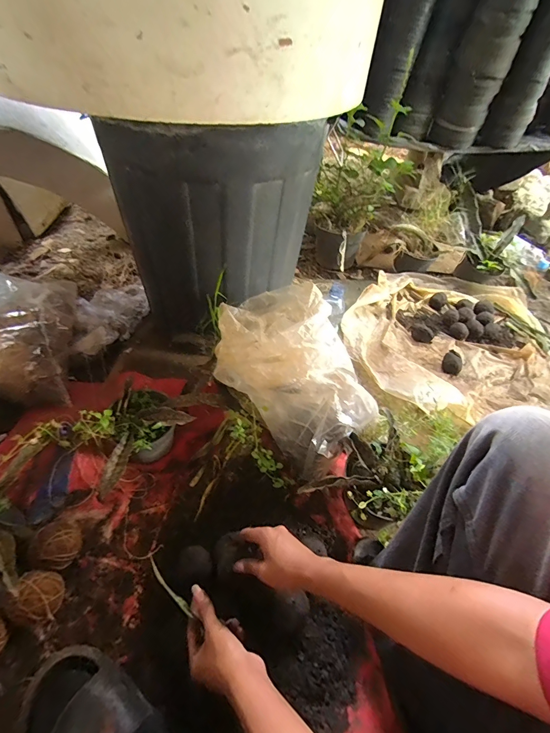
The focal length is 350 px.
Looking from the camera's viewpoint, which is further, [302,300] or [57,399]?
[57,399]

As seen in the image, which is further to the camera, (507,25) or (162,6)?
(507,25)

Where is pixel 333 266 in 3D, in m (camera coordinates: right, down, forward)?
(0.213, -0.367, 1.271)

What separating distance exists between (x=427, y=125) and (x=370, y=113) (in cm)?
28.1

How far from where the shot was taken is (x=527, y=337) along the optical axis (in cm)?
110.1

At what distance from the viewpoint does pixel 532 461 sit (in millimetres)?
318

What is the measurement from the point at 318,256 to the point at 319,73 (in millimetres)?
844

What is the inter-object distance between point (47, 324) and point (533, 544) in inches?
36.43

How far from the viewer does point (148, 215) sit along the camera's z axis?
0.65 metres

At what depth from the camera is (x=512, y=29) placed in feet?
3.52

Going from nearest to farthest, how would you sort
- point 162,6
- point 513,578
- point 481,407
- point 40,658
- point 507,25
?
point 513,578 → point 162,6 → point 40,658 → point 481,407 → point 507,25

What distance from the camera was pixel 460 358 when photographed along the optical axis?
96.3cm

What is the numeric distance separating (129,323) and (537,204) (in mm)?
2081

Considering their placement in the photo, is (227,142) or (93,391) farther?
(93,391)

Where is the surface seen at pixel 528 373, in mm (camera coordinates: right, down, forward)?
(732, 19, 1004)

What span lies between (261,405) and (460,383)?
0.60 m

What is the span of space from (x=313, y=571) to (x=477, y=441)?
0.24 meters

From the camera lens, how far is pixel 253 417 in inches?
28.06

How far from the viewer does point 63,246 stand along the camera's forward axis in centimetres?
119.0

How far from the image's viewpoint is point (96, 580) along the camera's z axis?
57.0cm

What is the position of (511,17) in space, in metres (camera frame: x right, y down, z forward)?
(0.713, -1.053, 1.051)

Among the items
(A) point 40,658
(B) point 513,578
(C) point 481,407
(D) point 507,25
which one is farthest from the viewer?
(D) point 507,25

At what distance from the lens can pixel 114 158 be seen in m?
0.59
